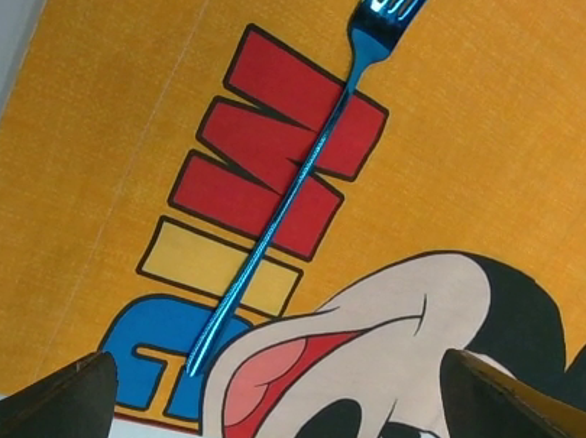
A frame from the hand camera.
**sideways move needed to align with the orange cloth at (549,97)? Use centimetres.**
Just about 13.1 centimetres right.

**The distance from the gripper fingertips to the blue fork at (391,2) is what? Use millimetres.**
Roughly 159 millimetres.

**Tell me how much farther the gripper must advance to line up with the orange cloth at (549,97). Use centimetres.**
The orange cloth at (549,97) is 16.6 centimetres ahead.

